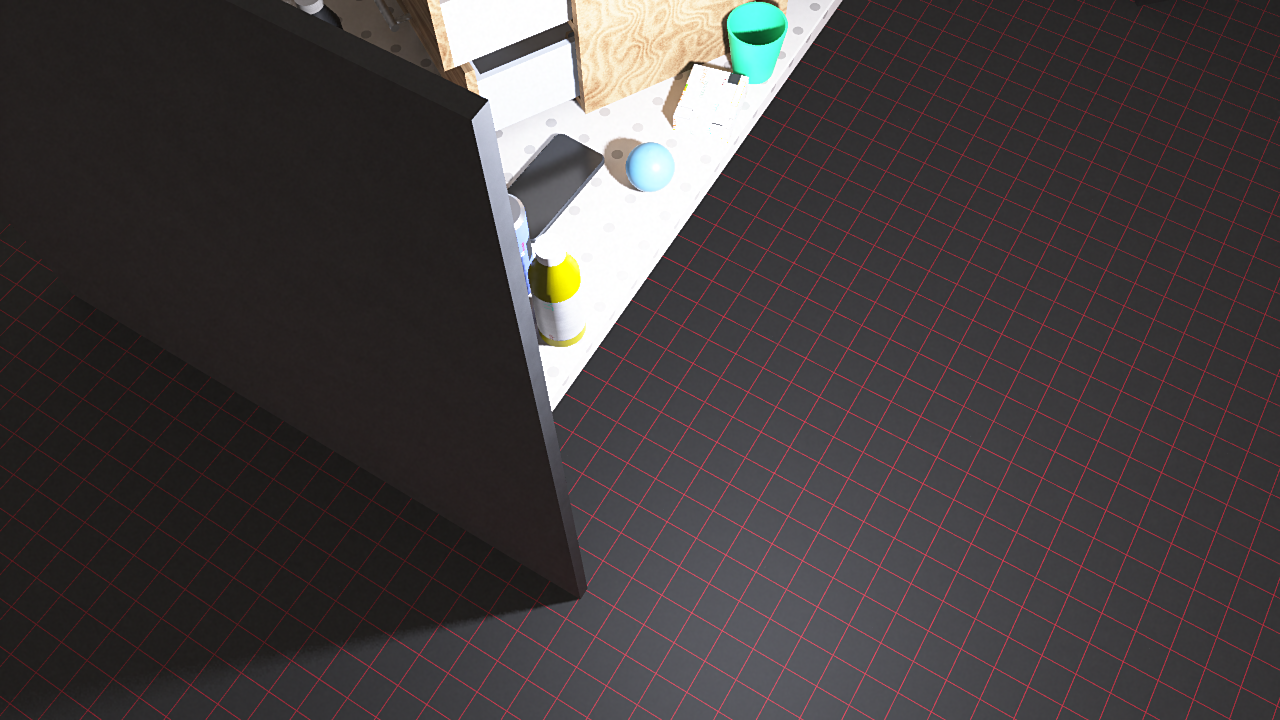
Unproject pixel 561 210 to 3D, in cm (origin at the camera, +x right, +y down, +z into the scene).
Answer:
(-9.0, -17.1, 129.9)

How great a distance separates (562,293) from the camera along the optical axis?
3.700 ft

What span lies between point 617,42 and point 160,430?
1.083 m

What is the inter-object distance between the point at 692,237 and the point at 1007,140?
0.633m

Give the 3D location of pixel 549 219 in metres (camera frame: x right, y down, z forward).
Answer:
(-0.103, -0.160, 1.292)

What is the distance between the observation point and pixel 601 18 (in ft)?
4.105

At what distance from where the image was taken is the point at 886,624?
1.716 m

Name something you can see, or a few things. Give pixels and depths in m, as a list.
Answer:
- ball (650, 167): 1.271 m
- cup (756, 31): 1.382 m

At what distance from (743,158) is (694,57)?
75.3 cm

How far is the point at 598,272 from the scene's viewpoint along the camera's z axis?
49.89 inches

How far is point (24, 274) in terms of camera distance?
2.036 metres

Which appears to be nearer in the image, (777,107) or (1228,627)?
(1228,627)

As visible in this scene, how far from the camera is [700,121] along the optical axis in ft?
4.360

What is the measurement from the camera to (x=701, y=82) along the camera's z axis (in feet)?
4.449

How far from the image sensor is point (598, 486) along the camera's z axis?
5.997 ft

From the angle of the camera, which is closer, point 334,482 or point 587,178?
point 587,178

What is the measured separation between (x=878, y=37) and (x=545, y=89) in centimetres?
114.7

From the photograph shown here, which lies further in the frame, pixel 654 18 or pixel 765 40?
pixel 765 40
